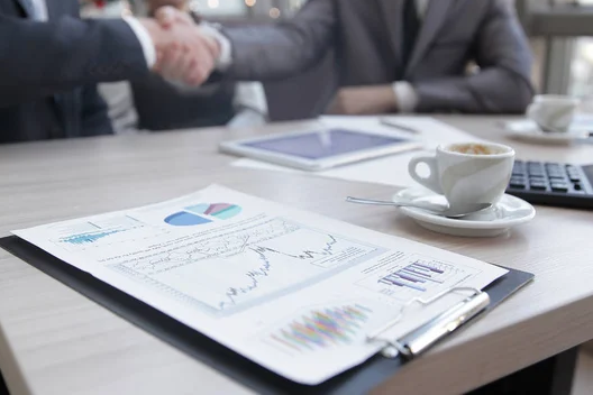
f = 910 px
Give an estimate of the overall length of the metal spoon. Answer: 131 millimeters.
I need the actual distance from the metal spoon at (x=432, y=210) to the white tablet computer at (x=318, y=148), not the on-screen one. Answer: 318 millimeters.
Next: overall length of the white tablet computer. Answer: 255 millimeters.
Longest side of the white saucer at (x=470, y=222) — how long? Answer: 120 millimeters.
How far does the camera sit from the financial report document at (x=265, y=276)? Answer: 686 millimeters.
